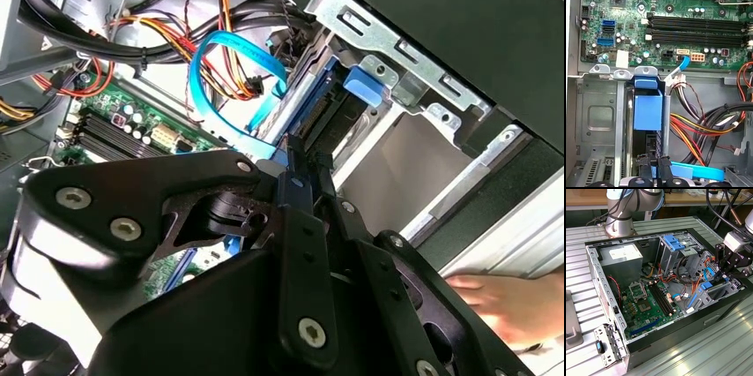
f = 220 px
1. Tell me the distance from the camera to the disk at <648, 107>. [centimetres] A rough figure will do.
The disk at <648, 107> sits about 17 cm away.
2. For my depth test, please say which of the spot at <674, 124> and the spot at <634, 165> is the farther object.
The spot at <674, 124> sits farther back.
3. Can you tell how far the spot at <607, 89> is from the camera, in centimetres? A rough figure will do.
32 cm from the camera.
4. Please compute the straight-line distance between the spot at <567, 156> and the disk at <648, 107>. [centimetres] A rough figure will do.
14 cm
5. What is the direct line distance between the spot at <583, 85> and the spot at <672, 66>, in centimetres? A rough figure will do.
About 13 cm.
6. Which of the spot at <567, 156> or the spot at <583, 85> is the shorter distance from the camera?
the spot at <567, 156>
7. From the camera, how far is the spot at <672, 66>, in centimetres? A rough figure will do.
About 32 cm from the camera.
